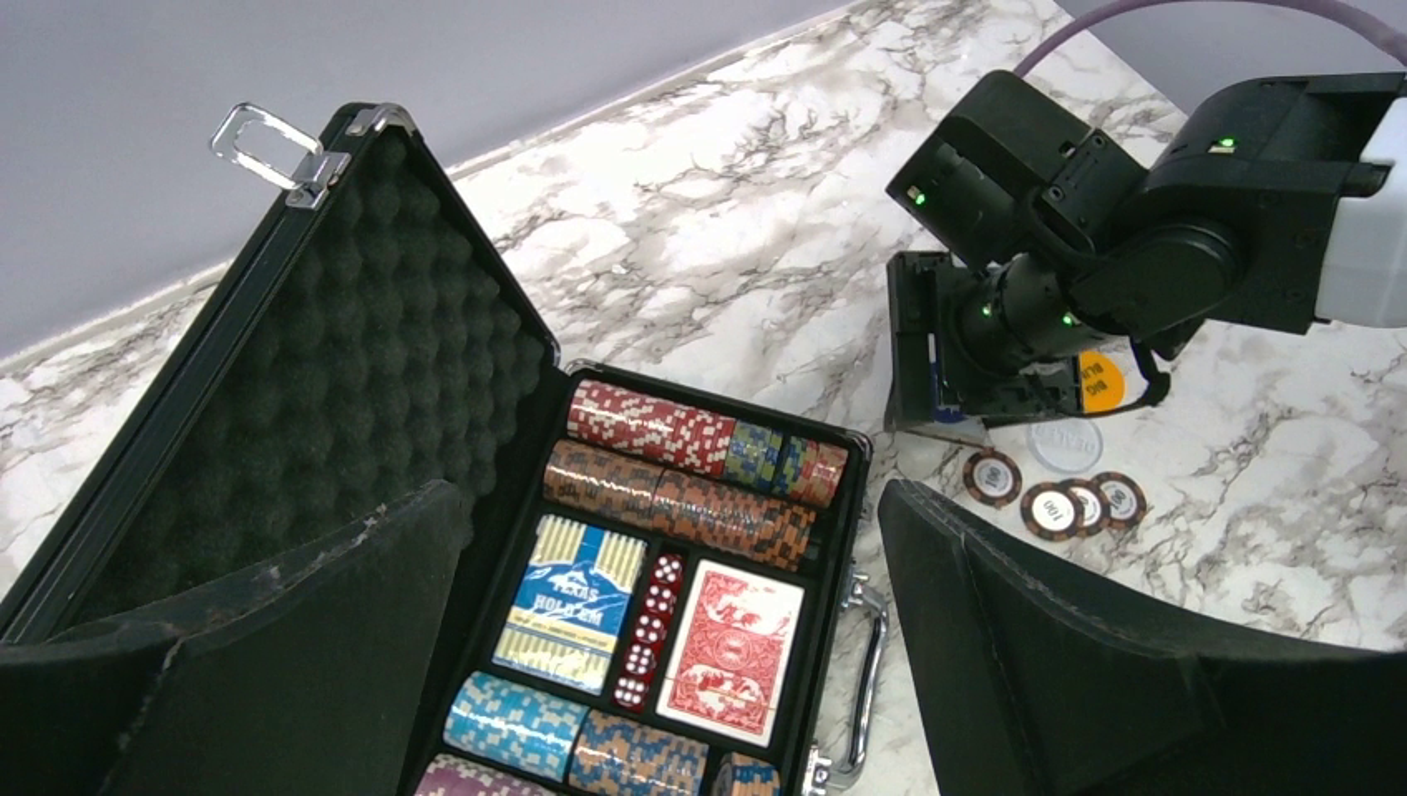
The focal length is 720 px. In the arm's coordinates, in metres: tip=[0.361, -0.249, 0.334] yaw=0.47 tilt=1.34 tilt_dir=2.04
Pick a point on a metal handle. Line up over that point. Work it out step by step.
Metal handle: at (866, 597)
Where the gripper would land: (684, 672)
Gap right in the picture: about 0.112 m
Gap up in the picture: about 0.044 m
Picture right, in the arm's axes = (cos(yaw), sin(yaw)) = (cos(0.47), sin(0.47)) = (0.892, 0.453)
Picture up, in the arm's axes = (-sin(yaw), cos(yaw)) = (-0.453, 0.892)
Move = gap right * picture right + gap up * picture up = 0.112 * (0.892, 0.453) + 0.044 * (-0.453, 0.892) = (0.080, 0.090) m
Goal = tip + move = (0.361, -0.249) + (0.080, 0.090) = (0.441, -0.159) m
Length of the move = sqrt(0.080^2 + 0.090^2) = 0.120 m
Lined up already (within 0.02 m)? 0.120 >= 0.02, so no
